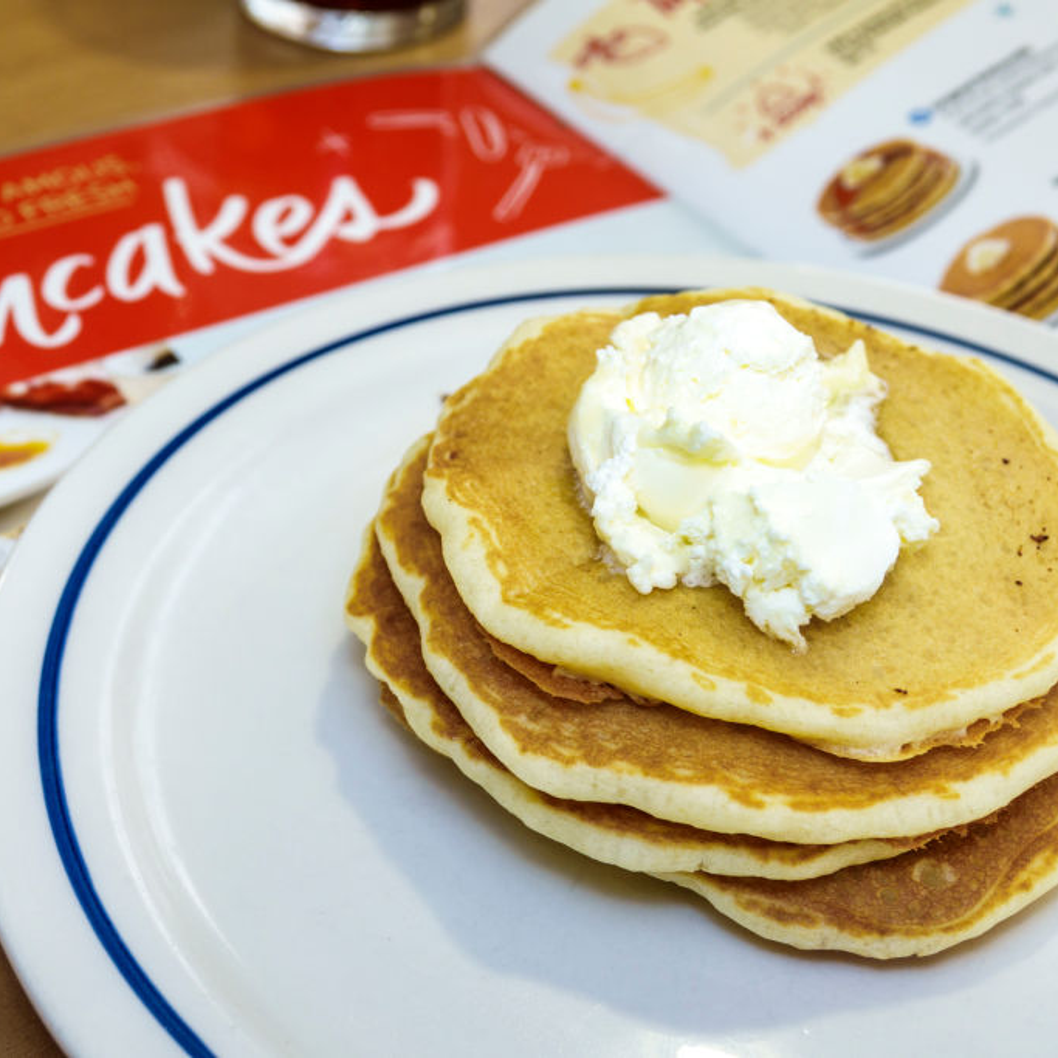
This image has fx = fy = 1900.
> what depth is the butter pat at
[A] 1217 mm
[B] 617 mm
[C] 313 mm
C
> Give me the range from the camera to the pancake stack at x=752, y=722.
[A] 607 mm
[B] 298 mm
B
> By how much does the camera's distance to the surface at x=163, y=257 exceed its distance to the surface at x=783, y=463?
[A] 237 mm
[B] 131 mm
B
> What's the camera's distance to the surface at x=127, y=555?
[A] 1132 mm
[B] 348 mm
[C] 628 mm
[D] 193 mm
B
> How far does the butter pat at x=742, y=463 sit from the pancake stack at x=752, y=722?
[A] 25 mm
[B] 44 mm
B
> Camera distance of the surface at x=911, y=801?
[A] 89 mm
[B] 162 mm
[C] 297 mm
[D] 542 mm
C
